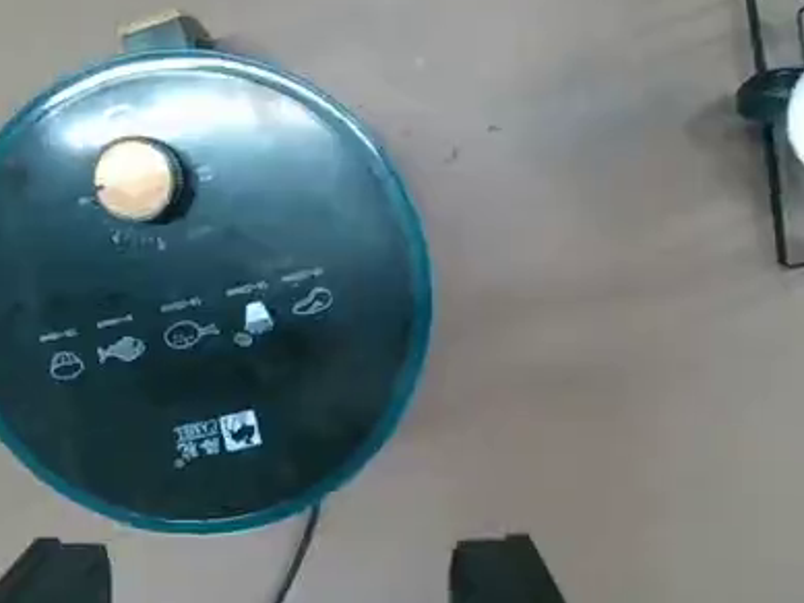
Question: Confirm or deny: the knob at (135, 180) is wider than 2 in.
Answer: Nope.

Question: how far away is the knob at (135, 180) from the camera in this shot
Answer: Around 12.4 in.

